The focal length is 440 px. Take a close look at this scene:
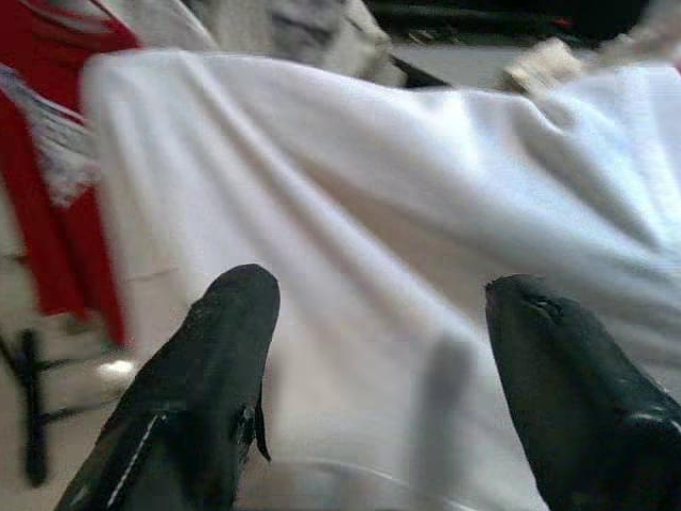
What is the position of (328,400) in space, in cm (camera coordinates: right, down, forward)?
(-0.3, 4.1, 12.4)

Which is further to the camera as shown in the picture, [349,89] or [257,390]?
[349,89]

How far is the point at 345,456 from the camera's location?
0.116m

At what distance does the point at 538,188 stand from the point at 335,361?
77 mm

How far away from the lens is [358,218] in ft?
0.511

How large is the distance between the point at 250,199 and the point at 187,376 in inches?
4.45

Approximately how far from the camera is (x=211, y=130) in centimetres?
18.1

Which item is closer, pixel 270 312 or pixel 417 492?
pixel 270 312

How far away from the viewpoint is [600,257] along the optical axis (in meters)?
0.112

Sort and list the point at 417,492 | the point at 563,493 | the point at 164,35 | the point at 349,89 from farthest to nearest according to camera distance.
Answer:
1. the point at 164,35
2. the point at 349,89
3. the point at 417,492
4. the point at 563,493

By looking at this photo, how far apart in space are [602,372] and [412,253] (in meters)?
0.079

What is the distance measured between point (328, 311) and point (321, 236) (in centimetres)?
3.0

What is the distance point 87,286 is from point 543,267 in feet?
2.867

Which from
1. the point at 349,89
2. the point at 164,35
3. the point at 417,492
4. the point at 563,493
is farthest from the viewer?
the point at 164,35

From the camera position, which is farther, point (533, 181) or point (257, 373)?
point (533, 181)

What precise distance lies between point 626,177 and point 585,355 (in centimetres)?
7.9

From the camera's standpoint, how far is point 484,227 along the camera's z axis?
0.125 m

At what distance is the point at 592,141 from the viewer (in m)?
0.124

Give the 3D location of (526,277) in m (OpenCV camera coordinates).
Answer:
(0.038, 0.005, 0.089)

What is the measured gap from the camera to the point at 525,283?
8.7 cm

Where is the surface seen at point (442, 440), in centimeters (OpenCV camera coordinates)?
(2.7, 4.9, 11.3)

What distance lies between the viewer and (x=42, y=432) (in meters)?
0.843

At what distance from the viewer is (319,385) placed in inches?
4.98
